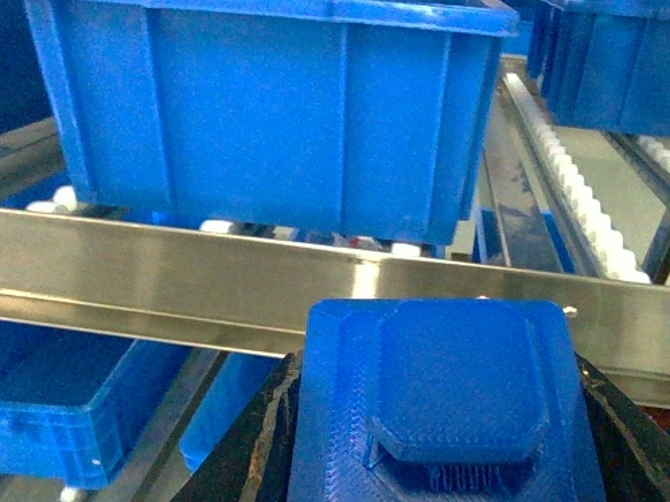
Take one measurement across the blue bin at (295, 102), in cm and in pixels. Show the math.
Physical size ≈ 31.4 cm
Opposite edges: (47, 84), (487, 117)
Apparent size = √((487 - 47)² + (117 - 84)²) = 441 px
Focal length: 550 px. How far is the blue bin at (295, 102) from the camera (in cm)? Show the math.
Depth = focal length × physical size / apparent size = 550 × 31.4 / 441 = 39.2 cm
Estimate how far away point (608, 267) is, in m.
0.433
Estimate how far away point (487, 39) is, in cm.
34.4
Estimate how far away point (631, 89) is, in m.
0.762
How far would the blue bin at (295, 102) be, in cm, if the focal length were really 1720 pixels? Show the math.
Depth = focal length × physical size / apparent size = 1720 × 31.4 / 441 = 122.5 cm
